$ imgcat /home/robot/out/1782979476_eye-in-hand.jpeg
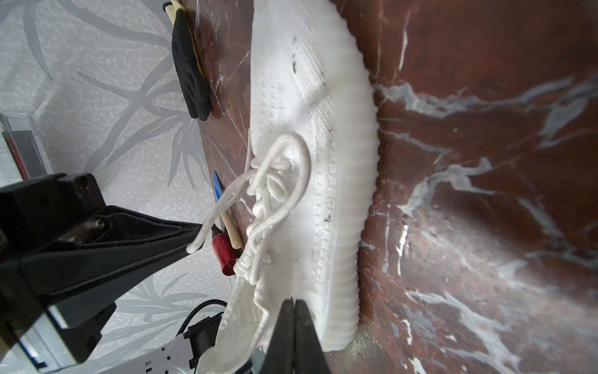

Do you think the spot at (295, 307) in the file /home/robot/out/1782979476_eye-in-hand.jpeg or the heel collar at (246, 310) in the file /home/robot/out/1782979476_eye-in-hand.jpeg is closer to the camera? That would be the spot at (295, 307) in the file /home/robot/out/1782979476_eye-in-hand.jpeg.
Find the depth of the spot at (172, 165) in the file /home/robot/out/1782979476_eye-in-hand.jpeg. That's 61.5 centimetres.
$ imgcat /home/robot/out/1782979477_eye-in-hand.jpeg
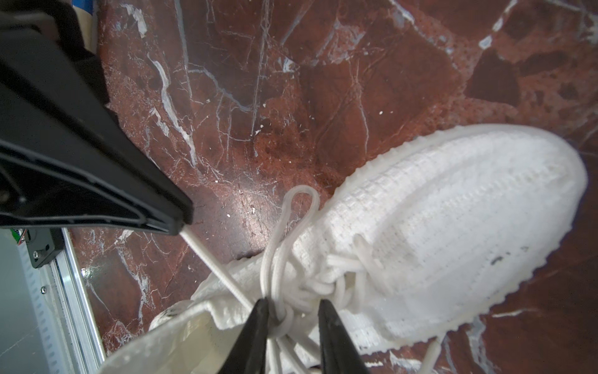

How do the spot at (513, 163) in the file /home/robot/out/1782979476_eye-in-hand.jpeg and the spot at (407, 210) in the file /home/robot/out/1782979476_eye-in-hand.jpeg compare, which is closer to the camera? I'd say the spot at (513, 163) in the file /home/robot/out/1782979476_eye-in-hand.jpeg.
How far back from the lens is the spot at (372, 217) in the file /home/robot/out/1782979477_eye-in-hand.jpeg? The spot at (372, 217) in the file /home/robot/out/1782979477_eye-in-hand.jpeg sits about 10.1 centimetres away.
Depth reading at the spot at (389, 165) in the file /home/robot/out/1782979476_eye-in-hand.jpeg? 11.2 centimetres, roughly.
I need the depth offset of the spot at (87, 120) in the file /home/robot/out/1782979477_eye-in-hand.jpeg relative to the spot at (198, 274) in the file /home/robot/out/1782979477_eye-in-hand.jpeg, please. Looks like -12.3 centimetres.
